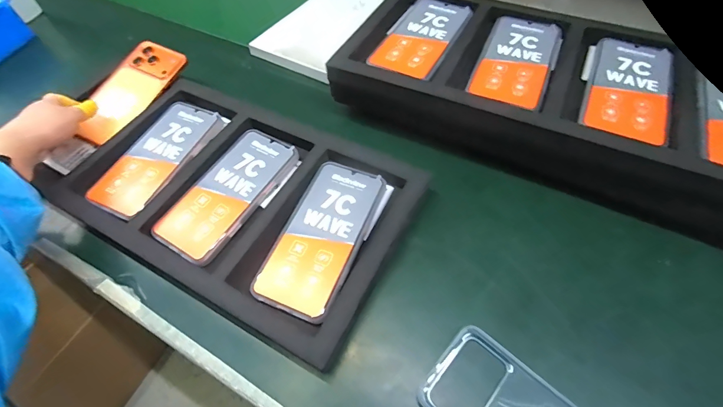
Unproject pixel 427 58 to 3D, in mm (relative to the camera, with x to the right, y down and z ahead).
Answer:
(78, -170, 425)

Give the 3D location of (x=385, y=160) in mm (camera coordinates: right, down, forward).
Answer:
(27, -49, 405)

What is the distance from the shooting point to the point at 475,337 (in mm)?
315

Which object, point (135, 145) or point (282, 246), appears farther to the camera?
point (135, 145)

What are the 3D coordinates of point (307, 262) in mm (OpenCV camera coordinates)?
(-52, 56, 347)

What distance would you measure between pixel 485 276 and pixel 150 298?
0.333m

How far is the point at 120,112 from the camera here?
466 millimetres

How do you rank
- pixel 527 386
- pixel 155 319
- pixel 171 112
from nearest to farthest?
pixel 527 386
pixel 155 319
pixel 171 112

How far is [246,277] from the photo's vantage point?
0.341m

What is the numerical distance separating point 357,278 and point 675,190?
29.5cm

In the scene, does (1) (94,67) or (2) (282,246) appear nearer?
(2) (282,246)

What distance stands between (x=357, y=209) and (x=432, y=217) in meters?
0.083

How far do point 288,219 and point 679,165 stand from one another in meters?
0.354

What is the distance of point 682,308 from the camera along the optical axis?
322mm

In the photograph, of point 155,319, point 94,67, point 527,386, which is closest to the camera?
point 527,386

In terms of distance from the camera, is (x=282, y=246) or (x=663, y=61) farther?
(x=663, y=61)

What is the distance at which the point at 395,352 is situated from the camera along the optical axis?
31.7 centimetres

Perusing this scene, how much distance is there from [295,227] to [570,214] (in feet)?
0.941

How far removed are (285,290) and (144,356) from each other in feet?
3.068

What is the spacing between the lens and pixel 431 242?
37.5cm

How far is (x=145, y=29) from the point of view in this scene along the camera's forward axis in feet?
2.011

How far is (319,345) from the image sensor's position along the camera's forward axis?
297mm

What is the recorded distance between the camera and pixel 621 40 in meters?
0.428
